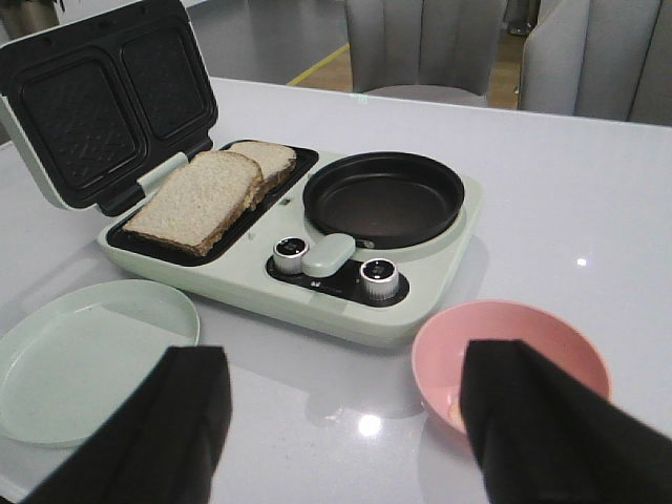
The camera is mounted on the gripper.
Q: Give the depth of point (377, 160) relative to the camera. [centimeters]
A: 58.8 cm
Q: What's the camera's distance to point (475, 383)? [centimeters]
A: 10.3 cm
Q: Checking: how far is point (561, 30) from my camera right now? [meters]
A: 1.128 m
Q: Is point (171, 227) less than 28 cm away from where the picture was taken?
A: no
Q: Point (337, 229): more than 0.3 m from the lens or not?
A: yes
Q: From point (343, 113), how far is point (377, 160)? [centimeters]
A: 32.3 cm
